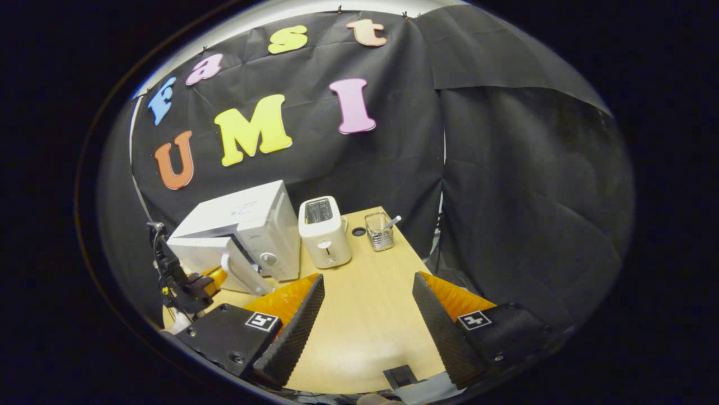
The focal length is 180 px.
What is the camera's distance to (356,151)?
78.5 cm

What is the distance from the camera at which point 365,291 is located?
1.443 feet

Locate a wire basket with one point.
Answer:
(381, 232)

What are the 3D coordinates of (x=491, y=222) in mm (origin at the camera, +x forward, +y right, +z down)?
(690, 616, 84)

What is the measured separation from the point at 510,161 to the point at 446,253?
2.919 ft

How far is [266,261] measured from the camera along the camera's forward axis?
0.403 meters

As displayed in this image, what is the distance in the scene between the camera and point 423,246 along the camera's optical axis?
4.100 feet

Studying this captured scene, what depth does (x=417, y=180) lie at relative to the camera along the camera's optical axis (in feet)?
3.015

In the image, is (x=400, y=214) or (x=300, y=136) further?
(x=400, y=214)

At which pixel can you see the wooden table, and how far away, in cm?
(365, 315), 37.1 cm

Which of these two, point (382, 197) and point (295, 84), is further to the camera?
point (382, 197)

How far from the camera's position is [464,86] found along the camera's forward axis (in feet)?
1.621

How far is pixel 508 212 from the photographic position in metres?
0.580

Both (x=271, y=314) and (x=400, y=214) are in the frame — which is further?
(x=400, y=214)

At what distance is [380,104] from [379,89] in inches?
3.46

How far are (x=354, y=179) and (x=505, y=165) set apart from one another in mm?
687

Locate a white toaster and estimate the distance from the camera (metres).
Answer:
[323,232], 0.471 metres

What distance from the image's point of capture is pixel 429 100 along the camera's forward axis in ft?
2.272

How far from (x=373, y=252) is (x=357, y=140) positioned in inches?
21.32

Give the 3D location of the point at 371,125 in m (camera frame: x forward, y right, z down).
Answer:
(0.732, 0.038, -0.414)
